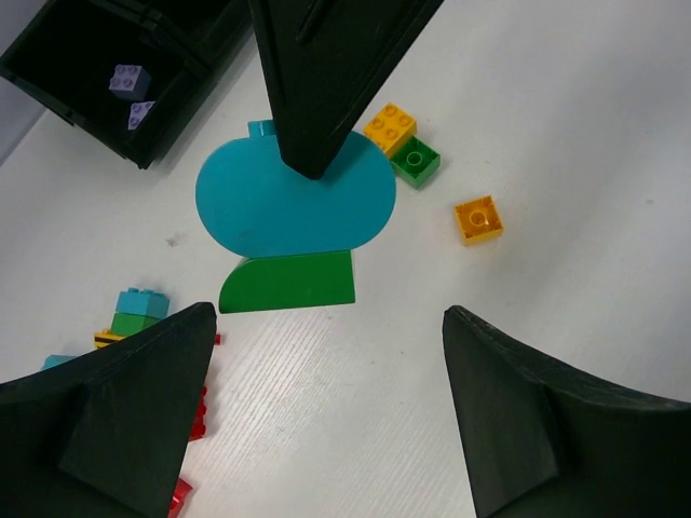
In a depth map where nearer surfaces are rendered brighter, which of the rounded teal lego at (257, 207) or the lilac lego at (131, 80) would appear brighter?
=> the rounded teal lego
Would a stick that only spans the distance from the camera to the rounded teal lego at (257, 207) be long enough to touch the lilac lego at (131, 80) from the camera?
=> no
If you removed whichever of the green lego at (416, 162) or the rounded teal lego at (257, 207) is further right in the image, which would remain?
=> the rounded teal lego
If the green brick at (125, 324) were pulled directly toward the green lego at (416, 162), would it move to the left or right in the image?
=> right
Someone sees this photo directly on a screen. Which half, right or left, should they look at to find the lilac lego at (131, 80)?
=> left
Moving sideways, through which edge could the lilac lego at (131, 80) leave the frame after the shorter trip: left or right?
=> left
